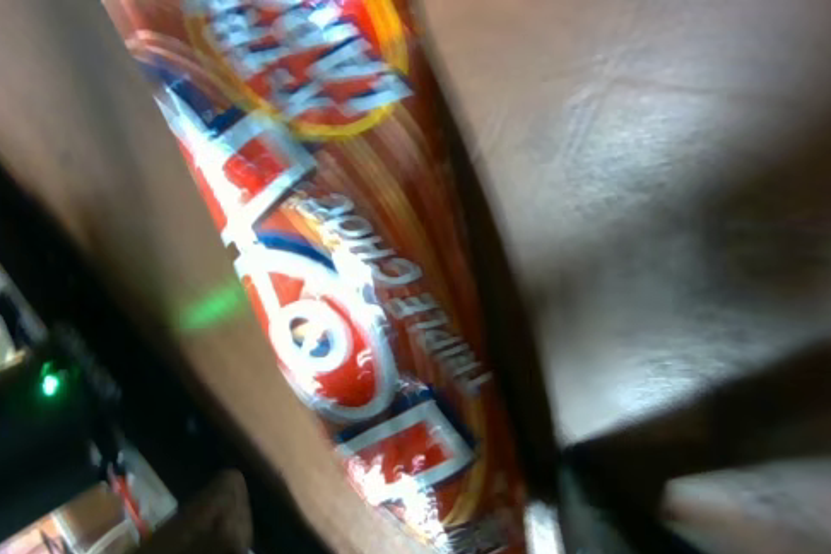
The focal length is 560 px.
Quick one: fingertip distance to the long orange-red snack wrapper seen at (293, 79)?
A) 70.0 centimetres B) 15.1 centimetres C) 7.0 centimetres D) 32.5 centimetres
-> C
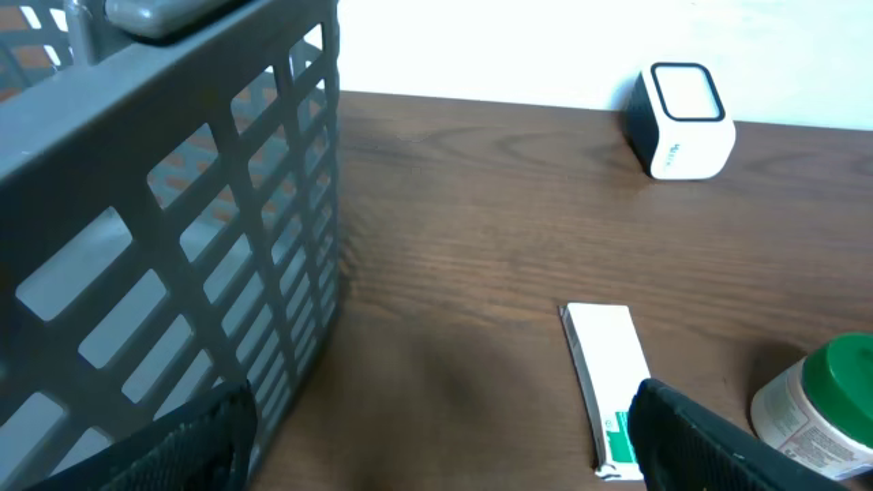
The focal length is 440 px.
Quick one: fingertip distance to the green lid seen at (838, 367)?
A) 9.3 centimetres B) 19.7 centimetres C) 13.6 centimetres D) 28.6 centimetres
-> D
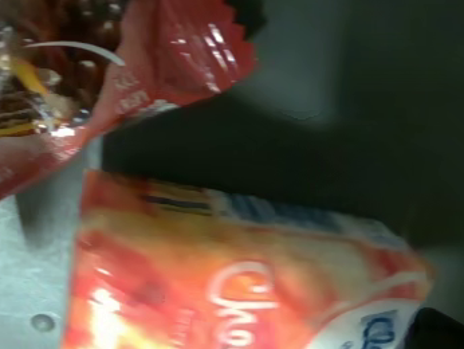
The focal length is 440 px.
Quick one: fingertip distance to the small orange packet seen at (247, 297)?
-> 2.0 centimetres.
